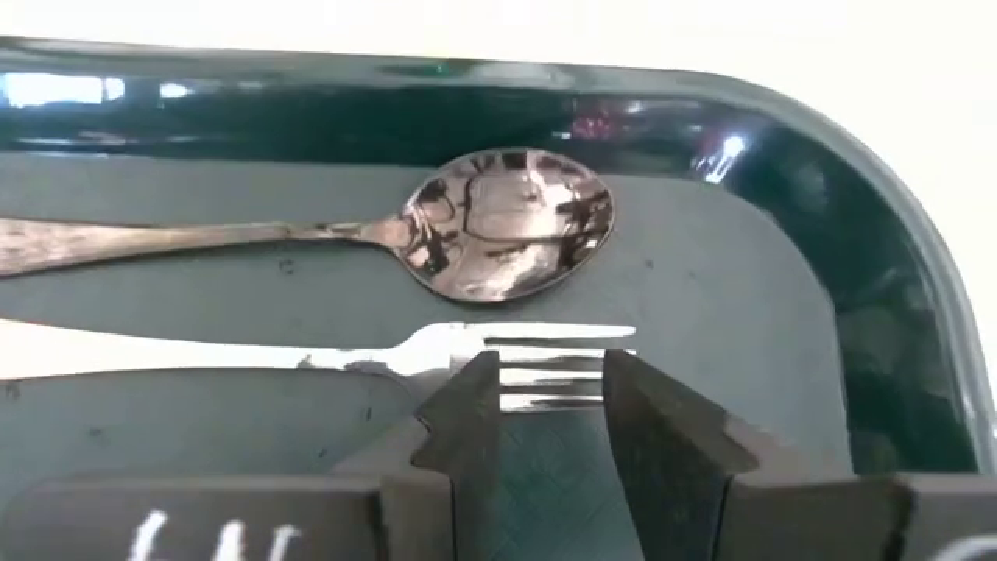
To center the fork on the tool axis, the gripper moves 11.6 centimetres left and 0.1 centimetres up.
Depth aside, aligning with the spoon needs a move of 1.1 centimetres left and 2.6 centimetres up.
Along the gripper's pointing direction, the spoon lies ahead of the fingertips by 2.5 centimetres.
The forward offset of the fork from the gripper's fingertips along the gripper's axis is 0.6 centimetres.
